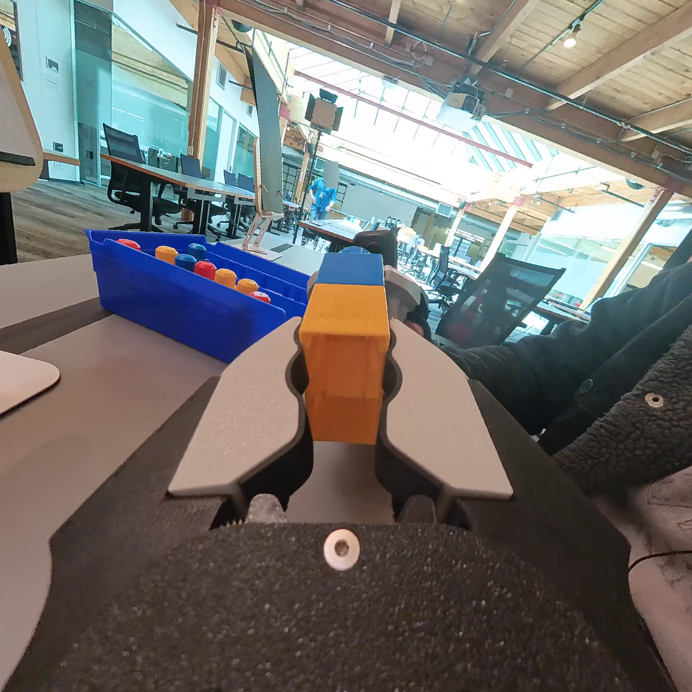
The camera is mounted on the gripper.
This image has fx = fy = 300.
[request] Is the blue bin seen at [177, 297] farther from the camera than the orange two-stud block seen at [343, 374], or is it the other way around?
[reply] Looks like the blue bin.
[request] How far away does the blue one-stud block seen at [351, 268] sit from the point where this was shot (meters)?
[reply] It's about 0.142 m away.
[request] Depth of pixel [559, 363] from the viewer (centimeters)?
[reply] That's 38.3 cm.
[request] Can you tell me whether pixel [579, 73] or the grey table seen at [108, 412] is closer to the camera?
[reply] The grey table seen at [108, 412] sits closer.
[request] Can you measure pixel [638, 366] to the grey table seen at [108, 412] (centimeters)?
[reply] Roughly 50.1 cm.
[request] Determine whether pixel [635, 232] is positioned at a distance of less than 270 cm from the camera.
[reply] No.
